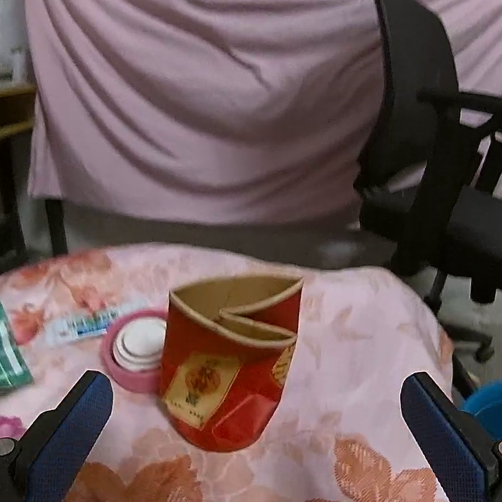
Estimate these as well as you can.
> For the crushed red paper cup, is its width over 0.093 meters? Reply YES or NO.
NO
> Say the depth of the floral-clothed bench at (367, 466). Use m. Just the number.
0.142
> Not the pixel distance, the real one: how far is the crushed red paper cup at (230, 353) from the floral-clothed bench, in m? Just the number.
0.088
